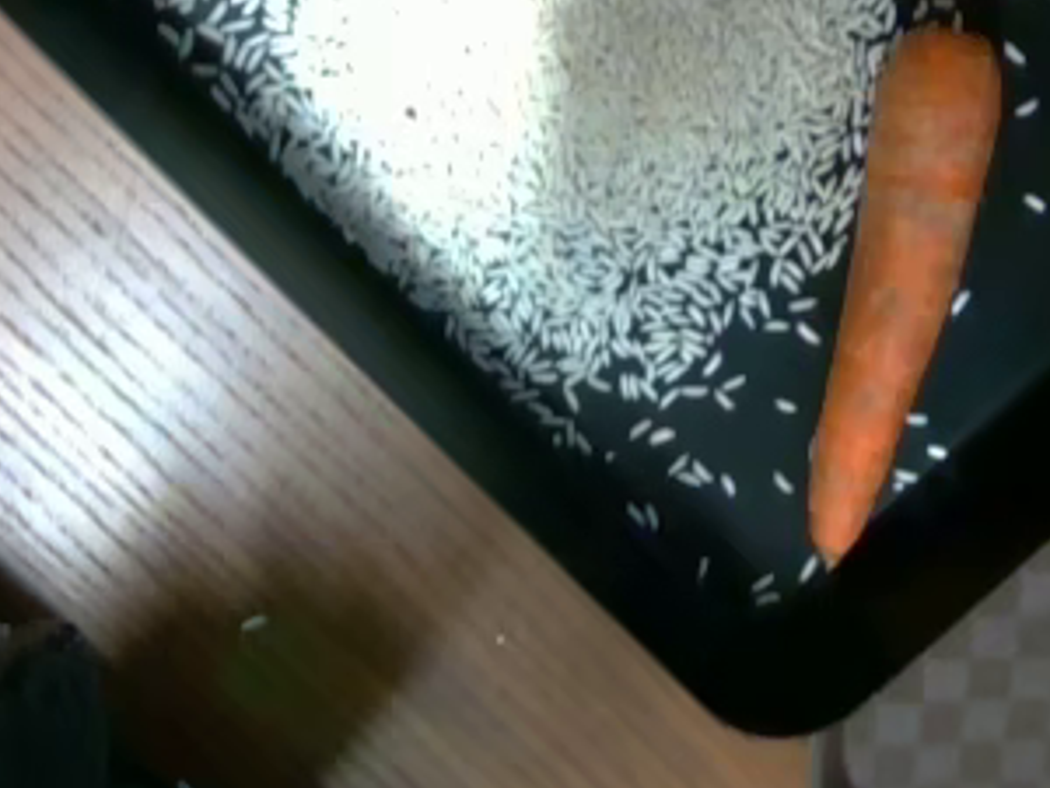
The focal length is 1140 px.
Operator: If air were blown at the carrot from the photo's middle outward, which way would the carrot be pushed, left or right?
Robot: Right
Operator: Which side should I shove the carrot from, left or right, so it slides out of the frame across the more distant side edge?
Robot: Right
